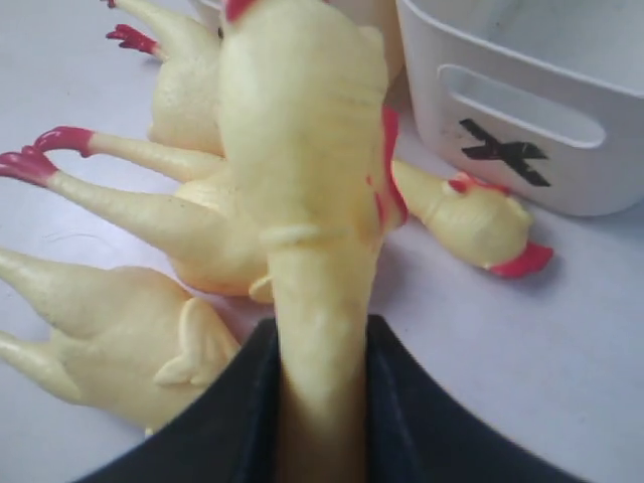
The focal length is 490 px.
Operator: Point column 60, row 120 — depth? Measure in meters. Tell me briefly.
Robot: I'd estimate 0.436 meters.
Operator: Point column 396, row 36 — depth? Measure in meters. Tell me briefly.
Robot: I'd estimate 0.320 meters.
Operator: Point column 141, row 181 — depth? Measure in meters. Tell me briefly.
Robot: I'd estimate 0.394 meters.
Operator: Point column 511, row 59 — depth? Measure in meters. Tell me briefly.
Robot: I'd estimate 0.206 meters.
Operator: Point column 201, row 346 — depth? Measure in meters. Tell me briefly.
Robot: I'd estimate 0.266 meters.
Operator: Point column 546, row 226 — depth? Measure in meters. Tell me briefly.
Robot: I'd estimate 0.313 meters.
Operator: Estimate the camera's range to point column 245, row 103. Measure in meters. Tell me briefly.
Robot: I'd say 0.094 meters.
